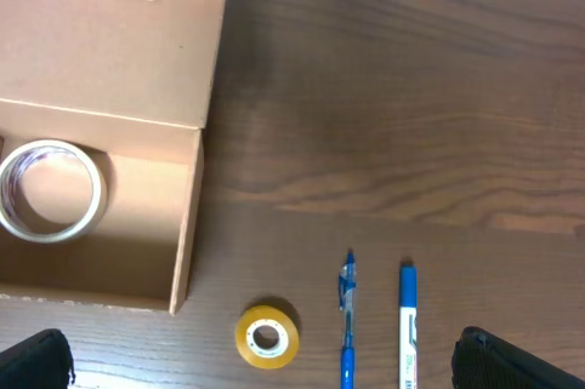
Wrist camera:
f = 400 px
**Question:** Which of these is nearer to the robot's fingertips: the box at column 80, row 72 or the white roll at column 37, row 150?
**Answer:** The box is nearest.

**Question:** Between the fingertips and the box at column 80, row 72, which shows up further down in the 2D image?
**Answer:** The fingertips are further down in the 2D image.

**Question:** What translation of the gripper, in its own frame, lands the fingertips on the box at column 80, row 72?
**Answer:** The hand-frame displacement from the fingertips to the box at column 80, row 72 is 13.3 cm to the left, 4.8 cm up and 23.3 cm forward.

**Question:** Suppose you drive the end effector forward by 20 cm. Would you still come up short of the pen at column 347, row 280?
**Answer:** yes

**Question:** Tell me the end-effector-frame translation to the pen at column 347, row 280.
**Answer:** In the gripper's frame, the offset from the fingertips to the pen at column 347, row 280 is 8.3 cm to the right, 14.1 cm down and 24.5 cm forward.

